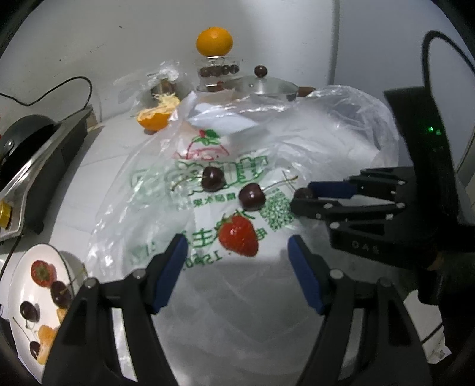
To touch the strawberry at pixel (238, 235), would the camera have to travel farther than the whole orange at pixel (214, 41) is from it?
no
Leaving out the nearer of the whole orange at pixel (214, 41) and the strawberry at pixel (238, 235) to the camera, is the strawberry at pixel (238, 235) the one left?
no
